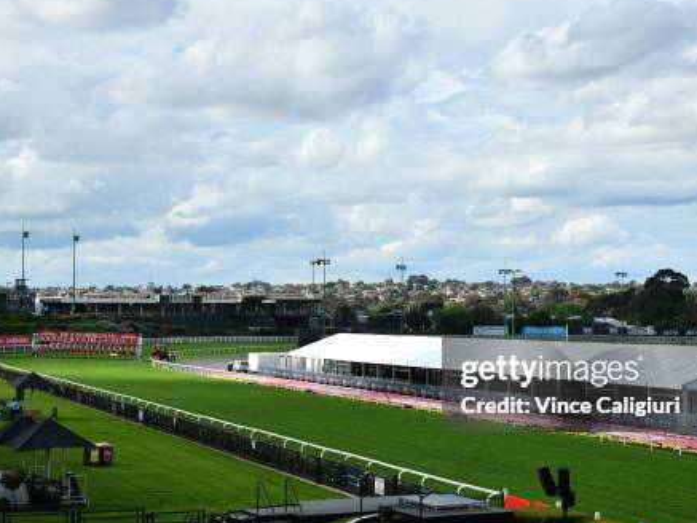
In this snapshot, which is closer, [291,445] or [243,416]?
[291,445]

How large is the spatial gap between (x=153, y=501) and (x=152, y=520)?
7.24 metres

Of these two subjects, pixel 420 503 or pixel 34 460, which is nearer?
pixel 420 503

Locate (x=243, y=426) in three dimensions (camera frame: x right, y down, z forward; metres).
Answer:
(-4.72, 7.40, 53.47)

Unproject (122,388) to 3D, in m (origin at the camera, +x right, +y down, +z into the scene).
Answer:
(-14.95, 8.38, 78.85)

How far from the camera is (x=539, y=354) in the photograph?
2469 inches

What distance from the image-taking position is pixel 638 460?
44.6 m

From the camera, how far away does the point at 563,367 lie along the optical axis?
197 feet

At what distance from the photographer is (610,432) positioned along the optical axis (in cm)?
5308

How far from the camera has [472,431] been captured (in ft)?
181

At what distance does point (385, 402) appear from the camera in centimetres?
7146

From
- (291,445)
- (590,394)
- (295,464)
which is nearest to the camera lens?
(295,464)

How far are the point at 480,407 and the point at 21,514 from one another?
37.0 m

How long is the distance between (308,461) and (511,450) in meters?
11.7

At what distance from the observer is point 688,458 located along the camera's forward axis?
148ft

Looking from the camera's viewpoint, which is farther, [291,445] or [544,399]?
[544,399]

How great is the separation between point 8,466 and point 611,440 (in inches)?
981

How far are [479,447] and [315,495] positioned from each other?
15309 mm

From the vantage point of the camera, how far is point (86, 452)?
4147cm

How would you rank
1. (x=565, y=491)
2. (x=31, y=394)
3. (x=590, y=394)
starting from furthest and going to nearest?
(x=31, y=394) → (x=590, y=394) → (x=565, y=491)

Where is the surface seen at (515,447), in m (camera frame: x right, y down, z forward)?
(6.79, 7.54, 48.35)

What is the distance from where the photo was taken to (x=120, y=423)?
56494 mm

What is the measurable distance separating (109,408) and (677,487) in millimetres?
33194
